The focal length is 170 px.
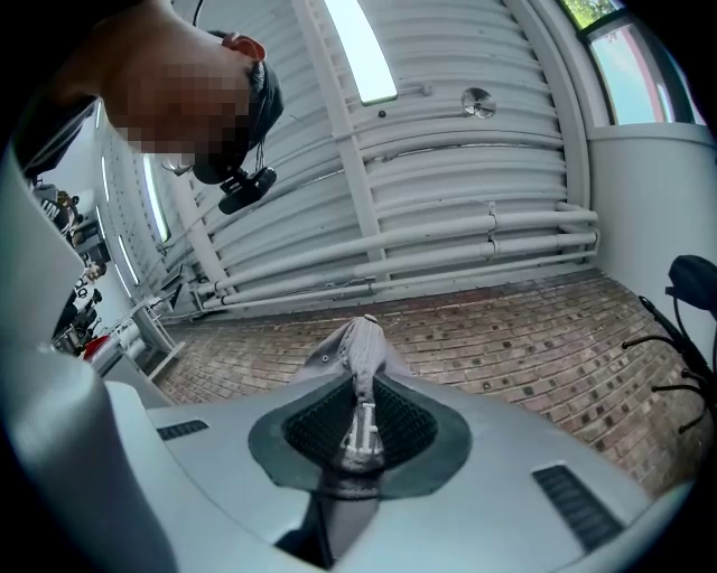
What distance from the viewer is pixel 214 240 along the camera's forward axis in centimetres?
163.2

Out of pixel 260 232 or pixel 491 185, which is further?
pixel 260 232

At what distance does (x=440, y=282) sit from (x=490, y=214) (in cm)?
55.1

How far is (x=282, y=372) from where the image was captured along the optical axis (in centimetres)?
81.2

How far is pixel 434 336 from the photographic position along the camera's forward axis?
79.2 centimetres

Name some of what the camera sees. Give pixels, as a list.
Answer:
- grey cap (360, 356)

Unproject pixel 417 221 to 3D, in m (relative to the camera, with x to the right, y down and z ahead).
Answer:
(0.433, -0.512, 1.227)

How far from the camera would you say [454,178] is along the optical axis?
1.023 m

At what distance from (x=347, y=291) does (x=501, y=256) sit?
1.096 m

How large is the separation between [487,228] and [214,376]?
6.576ft

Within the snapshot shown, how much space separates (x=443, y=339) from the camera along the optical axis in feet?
2.481

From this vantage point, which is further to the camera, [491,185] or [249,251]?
[249,251]

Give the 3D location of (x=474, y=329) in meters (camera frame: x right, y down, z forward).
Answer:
(0.567, 0.215, 0.744)

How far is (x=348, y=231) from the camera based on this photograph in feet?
4.431

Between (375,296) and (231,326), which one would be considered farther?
(231,326)

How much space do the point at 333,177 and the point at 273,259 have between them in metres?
0.982

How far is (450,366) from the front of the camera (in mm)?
615

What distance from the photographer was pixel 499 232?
93.1 centimetres
